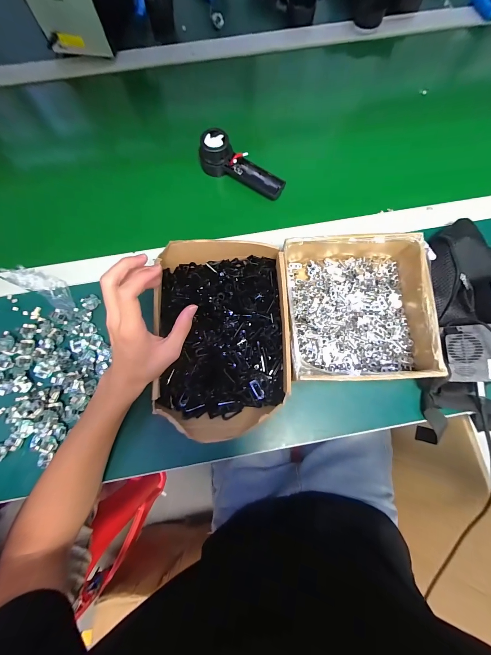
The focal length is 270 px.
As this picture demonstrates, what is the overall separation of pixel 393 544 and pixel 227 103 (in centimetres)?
111.2

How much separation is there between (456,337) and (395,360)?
0.082 meters

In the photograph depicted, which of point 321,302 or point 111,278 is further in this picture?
point 321,302

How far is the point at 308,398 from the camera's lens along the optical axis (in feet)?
1.307

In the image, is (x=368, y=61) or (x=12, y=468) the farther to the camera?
(x=368, y=61)

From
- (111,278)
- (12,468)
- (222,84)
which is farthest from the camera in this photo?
(222,84)

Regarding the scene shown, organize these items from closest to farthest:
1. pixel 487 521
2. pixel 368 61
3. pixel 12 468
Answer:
pixel 12 468, pixel 487 521, pixel 368 61

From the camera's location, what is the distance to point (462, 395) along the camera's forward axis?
39.2 centimetres

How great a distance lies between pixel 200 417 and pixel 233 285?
19.6cm

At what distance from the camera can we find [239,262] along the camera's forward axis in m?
0.412

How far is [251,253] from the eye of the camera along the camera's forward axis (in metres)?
0.400

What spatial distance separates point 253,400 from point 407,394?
0.233 m

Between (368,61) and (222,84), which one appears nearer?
(368,61)

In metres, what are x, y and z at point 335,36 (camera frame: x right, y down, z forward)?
(0.198, -0.640, 0.586)

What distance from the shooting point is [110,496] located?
33.00 inches

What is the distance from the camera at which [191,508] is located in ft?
3.481

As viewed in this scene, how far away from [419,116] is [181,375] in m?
0.798

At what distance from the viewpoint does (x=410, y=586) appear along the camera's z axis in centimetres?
43.2

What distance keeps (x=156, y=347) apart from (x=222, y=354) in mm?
110

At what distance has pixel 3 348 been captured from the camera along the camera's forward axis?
40.2 cm

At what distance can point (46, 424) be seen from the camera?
37.9 cm

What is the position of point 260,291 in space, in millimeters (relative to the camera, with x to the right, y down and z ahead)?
(23, -53, 401)

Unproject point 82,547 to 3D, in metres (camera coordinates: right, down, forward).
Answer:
(-0.348, 0.468, 0.568)
